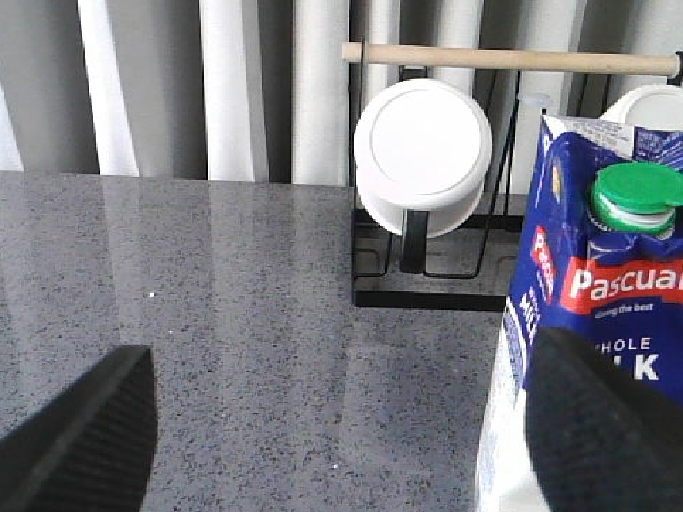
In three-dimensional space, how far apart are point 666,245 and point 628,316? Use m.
0.031 meters
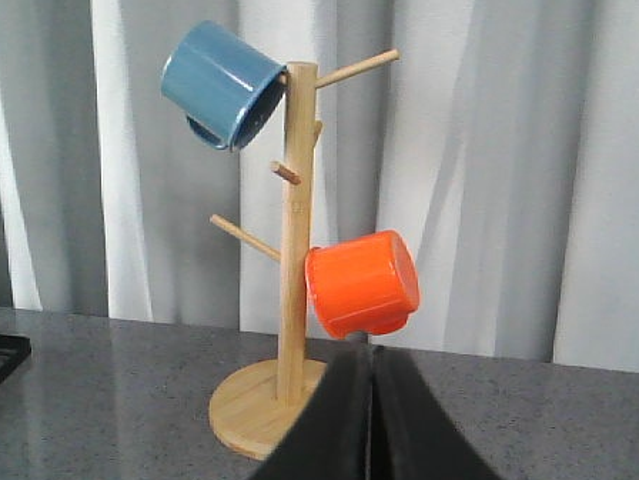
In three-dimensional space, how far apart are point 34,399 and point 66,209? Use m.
0.211 meters
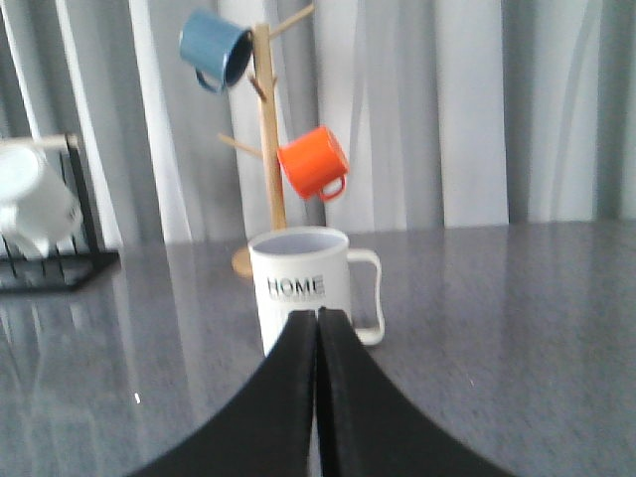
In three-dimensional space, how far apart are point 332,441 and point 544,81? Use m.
0.732 meters
